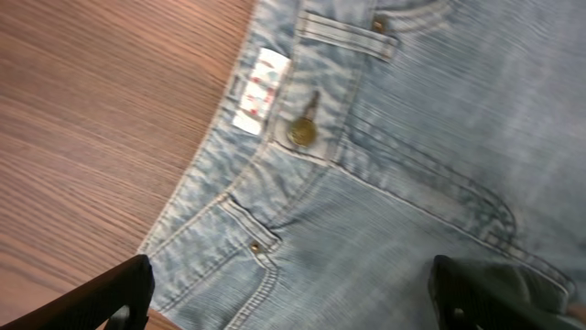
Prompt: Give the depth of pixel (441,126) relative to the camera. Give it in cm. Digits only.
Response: 19.1

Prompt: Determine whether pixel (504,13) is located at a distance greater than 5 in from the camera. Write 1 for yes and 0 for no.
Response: 1

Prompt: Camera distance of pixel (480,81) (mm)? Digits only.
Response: 181

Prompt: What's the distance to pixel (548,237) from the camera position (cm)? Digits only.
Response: 21.3

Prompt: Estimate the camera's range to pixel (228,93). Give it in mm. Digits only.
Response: 193

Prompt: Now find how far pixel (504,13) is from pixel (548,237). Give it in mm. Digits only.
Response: 160

